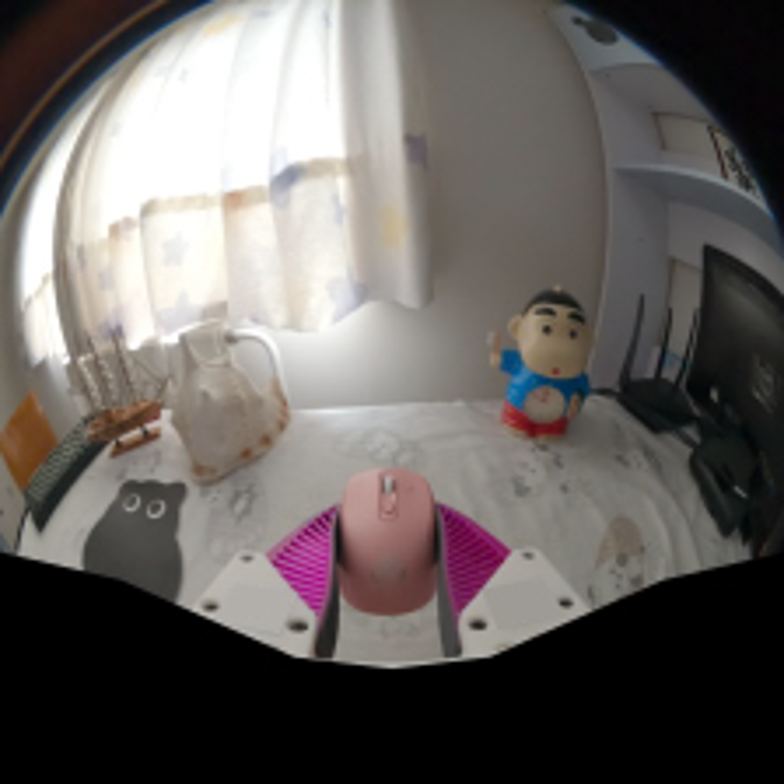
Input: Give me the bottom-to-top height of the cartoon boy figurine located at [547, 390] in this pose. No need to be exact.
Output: Its top is 21 centimetres up.
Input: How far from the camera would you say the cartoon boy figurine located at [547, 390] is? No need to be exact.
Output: 40 centimetres or so.
